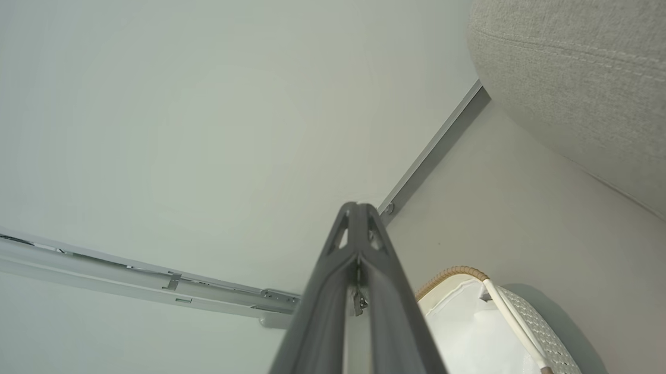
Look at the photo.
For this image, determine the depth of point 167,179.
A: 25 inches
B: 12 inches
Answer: A
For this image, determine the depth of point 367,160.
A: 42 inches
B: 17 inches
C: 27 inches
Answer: C
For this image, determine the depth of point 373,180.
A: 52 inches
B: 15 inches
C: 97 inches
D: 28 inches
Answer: D
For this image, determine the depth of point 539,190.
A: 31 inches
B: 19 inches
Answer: B
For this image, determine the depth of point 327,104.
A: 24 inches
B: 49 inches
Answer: A
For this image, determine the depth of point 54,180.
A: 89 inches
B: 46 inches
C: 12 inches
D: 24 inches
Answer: D
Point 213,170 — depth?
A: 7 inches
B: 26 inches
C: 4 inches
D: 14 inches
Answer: B
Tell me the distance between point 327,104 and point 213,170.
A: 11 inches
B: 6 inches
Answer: A
